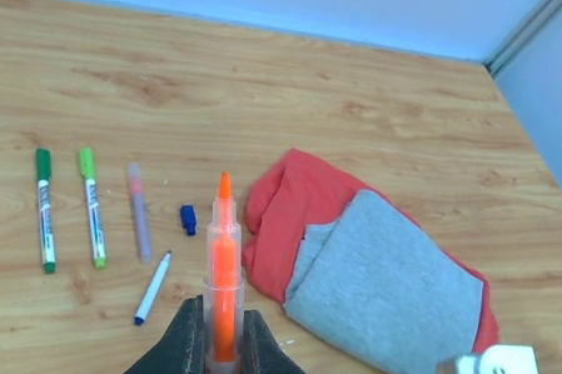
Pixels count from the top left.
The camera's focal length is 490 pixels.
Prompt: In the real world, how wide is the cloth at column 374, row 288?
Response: 215 mm.

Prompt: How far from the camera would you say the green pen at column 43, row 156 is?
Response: 493 mm.

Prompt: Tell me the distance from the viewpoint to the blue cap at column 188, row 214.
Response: 517 mm.

